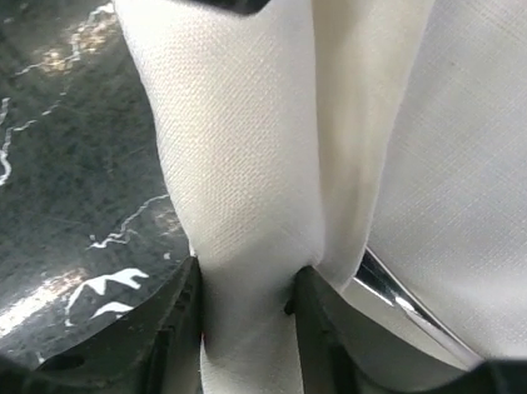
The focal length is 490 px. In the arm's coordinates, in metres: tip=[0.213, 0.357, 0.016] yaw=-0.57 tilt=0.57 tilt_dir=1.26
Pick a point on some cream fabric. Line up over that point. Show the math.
Cream fabric: pixel (513, 210)
Spot straight below the gripper: (249, 274)
Gap right in the image ~ 0.074 m
Gap up in the image ~ 0.021 m
Image right, in the arm's axes = (cos(yaw), sin(yaw)) = (cos(-0.57), sin(-0.57)) = (0.842, -0.540)
Image up, in the arm's axes = (-sin(yaw), cos(yaw)) = (0.540, 0.842)
Move = gap right * image right + gap up * image up = 0.074 * (0.842, -0.540) + 0.021 * (0.540, 0.842) = (0.074, -0.022) m
Target = tip + move = (0.213, 0.357) + (0.074, -0.022) = (0.287, 0.335) m
Length of the move = sqrt(0.074**2 + (-0.022)**2) = 0.077 m
Lined up to begin with (within 0.02 m)? 0.077 >= 0.02, so no
